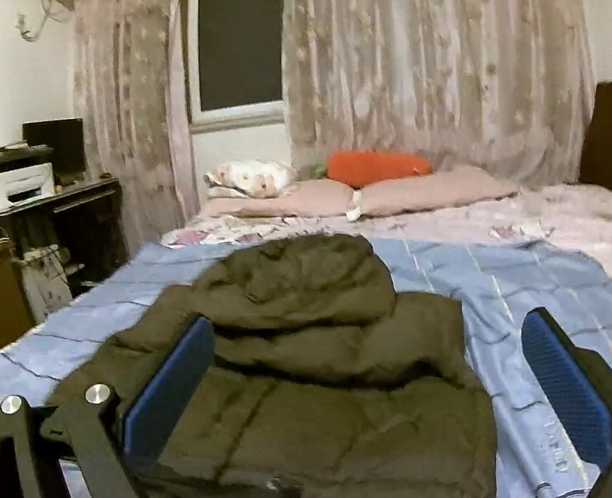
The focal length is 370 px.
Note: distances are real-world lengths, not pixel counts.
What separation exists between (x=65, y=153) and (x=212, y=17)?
47.90 inches

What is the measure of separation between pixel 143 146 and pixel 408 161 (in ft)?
4.645

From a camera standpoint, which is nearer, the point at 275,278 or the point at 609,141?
the point at 275,278

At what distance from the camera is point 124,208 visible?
2036 millimetres

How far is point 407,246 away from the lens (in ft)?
3.290

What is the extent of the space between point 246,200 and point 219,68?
0.892m

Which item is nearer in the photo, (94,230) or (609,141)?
(609,141)

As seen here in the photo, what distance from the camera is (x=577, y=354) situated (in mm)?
73

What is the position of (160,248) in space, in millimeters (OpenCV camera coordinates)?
(-521, 8, 1248)

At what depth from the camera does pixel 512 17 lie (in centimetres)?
138.6

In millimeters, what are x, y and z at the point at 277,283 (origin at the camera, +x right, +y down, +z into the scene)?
(-47, 57, 598)

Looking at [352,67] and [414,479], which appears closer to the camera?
[414,479]

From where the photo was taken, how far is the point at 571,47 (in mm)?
1356

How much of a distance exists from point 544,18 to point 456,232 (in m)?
1.373

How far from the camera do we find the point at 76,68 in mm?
1868

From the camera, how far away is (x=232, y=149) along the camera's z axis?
6.318 feet

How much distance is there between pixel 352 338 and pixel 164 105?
178.9 centimetres

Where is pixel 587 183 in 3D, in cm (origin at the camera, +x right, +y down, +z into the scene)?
(145.9, -31.3, 150.6)

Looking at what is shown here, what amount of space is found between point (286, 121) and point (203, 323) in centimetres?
180.0

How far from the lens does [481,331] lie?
22.37 inches

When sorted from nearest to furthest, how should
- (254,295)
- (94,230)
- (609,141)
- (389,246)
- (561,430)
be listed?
(561,430) → (254,295) → (389,246) → (609,141) → (94,230)

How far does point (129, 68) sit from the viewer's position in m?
1.748

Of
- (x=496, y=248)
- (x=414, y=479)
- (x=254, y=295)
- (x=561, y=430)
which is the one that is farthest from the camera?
(x=496, y=248)
